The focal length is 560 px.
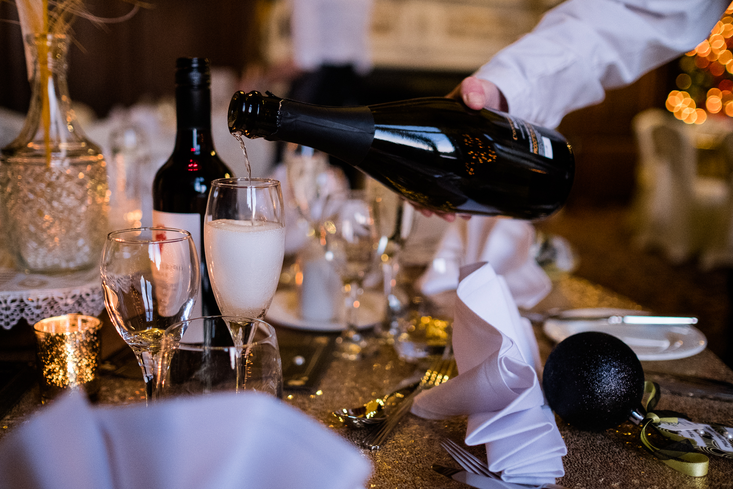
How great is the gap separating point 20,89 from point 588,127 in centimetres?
611

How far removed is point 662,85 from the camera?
22.9 ft

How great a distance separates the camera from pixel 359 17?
361cm

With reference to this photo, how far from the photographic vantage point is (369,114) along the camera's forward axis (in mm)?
723

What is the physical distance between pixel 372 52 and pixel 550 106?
5.46 metres

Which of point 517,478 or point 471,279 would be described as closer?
point 517,478

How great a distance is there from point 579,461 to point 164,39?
5.44 meters

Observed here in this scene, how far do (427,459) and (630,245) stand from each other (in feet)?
16.6

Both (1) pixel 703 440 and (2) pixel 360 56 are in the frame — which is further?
(2) pixel 360 56

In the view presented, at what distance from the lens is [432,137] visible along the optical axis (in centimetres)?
78

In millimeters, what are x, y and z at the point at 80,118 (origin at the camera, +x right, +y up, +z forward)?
(-1582, 695, 3088)

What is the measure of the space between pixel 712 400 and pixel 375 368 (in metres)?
0.43

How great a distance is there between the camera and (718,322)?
3102mm

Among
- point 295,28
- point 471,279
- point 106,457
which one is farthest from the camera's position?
point 295,28

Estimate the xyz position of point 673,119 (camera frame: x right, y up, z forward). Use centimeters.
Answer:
(306, 124, 557)

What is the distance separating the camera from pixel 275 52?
6.09 m

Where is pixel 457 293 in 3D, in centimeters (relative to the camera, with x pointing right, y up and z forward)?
(10, -6, 63)

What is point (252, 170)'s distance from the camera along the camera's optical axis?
7.36 feet

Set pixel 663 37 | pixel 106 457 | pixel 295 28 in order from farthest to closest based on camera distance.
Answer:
pixel 295 28, pixel 663 37, pixel 106 457

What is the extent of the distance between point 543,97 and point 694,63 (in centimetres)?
668

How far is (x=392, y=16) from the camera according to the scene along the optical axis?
20.1ft

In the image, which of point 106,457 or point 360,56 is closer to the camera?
point 106,457

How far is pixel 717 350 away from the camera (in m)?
2.62
